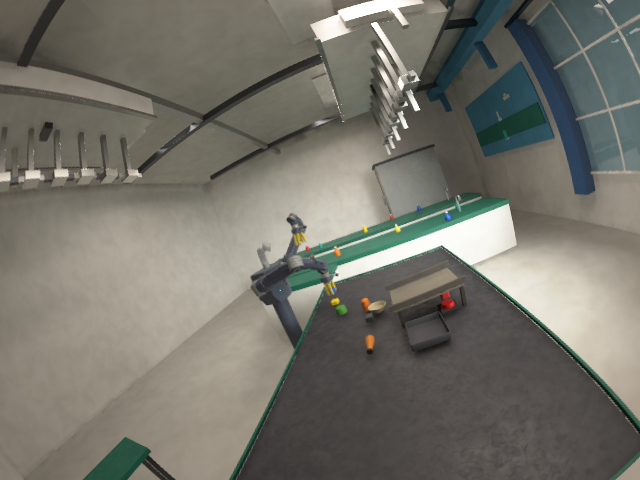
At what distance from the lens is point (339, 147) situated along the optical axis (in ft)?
23.150

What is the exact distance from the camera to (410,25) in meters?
2.020

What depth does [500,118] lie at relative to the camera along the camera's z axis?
3.938m

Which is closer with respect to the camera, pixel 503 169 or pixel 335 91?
pixel 335 91

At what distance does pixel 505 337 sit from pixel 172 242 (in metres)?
6.982

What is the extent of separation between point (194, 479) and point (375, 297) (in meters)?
2.329

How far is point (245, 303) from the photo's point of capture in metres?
6.688

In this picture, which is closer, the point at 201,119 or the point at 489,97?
the point at 201,119

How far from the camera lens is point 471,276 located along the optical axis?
4.804 feet

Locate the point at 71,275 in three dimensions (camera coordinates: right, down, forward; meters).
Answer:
(-4.586, 0.655, 2.777)

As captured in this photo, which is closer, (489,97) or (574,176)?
(574,176)

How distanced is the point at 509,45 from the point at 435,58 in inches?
78.67

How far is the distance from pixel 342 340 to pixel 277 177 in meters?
6.869

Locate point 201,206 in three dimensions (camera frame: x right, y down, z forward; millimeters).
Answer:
(-4017, -1136, 7539)

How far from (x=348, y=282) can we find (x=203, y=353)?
345.2cm

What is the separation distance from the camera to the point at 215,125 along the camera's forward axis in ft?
12.305

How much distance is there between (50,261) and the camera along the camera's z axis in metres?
2.382

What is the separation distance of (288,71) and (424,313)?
357.2 cm

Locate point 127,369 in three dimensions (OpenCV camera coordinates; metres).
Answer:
(-3.788, 2.548, 3.246)

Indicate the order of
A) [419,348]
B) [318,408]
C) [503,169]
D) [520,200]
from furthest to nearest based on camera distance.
1. [503,169]
2. [520,200]
3. [419,348]
4. [318,408]

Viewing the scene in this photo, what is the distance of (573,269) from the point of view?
71.29 inches

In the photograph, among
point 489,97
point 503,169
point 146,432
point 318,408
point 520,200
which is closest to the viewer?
point 318,408

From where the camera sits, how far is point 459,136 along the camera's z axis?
247.10 inches
